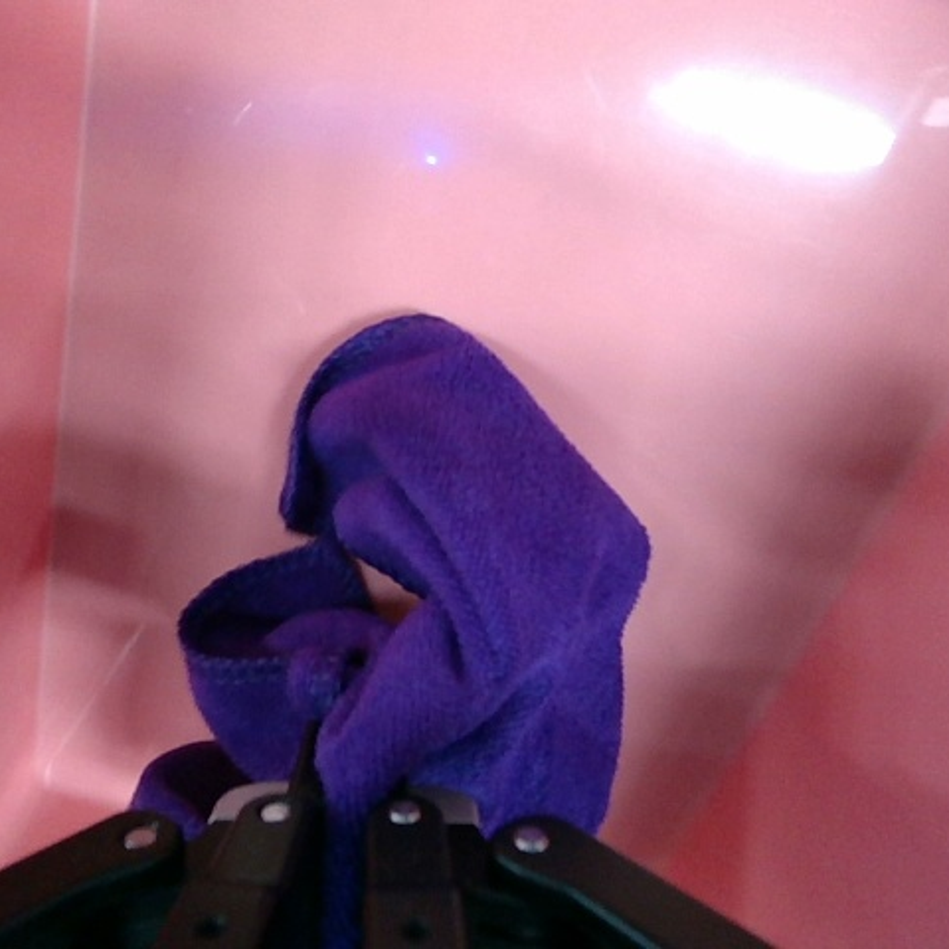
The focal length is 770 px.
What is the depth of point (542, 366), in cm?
18.6
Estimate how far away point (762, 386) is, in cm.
18.6
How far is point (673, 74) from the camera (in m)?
0.16
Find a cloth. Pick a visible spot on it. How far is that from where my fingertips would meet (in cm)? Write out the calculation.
Where the fingertips would meet: at (363, 756), depth ≈ 16.4 cm
Cloth: at (471, 554), depth ≈ 12.9 cm
Forward = object depth - fingertip depth = 12.9 - 16.4 = -3.5 cm
Right of the fingertips ≈ 2.0 cm
Down from the fingertips ≈ -4.7 cm
Distance = sqrt(forward^2 + right^2 + down^2) = sqrt((-3.5)^2 + 2.0^2 + (-4.7)^2) = 6.2 cm
